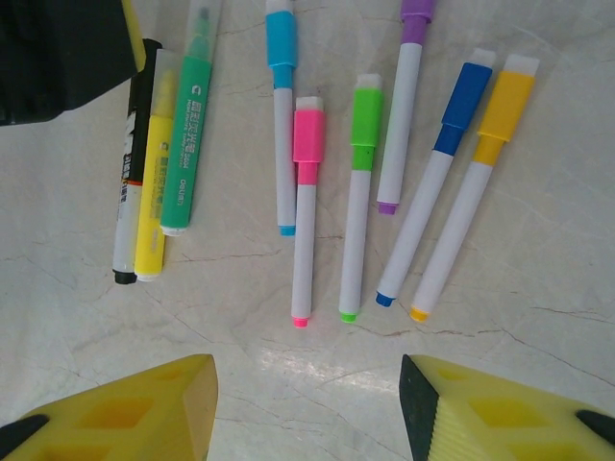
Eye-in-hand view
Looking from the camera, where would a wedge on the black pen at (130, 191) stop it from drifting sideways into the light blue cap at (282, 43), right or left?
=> right
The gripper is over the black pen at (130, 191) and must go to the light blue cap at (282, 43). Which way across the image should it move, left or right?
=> right
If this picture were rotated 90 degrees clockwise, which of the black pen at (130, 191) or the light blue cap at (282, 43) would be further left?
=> the black pen
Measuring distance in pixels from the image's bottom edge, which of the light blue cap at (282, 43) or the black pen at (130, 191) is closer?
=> the black pen
